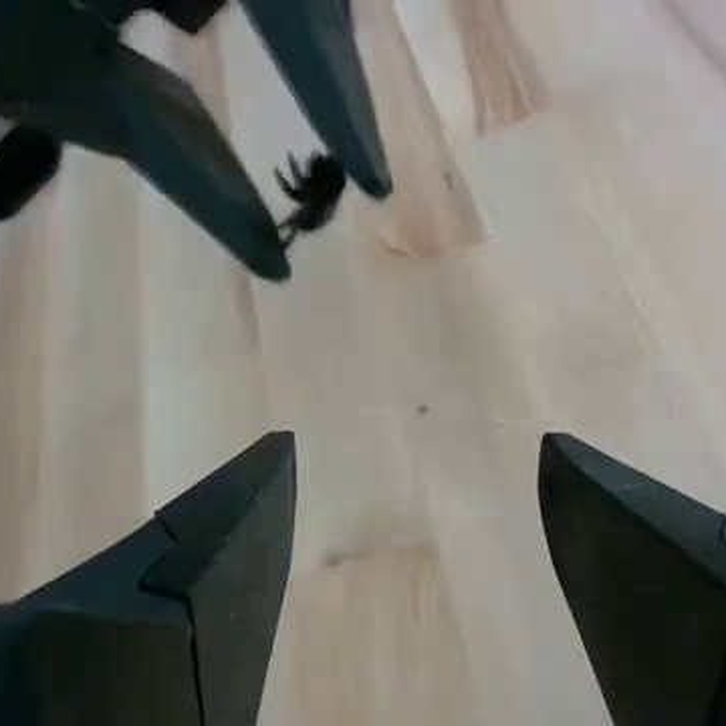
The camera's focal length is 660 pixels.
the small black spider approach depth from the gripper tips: 5 cm
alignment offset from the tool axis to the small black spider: left by 2 cm; up by 4 cm
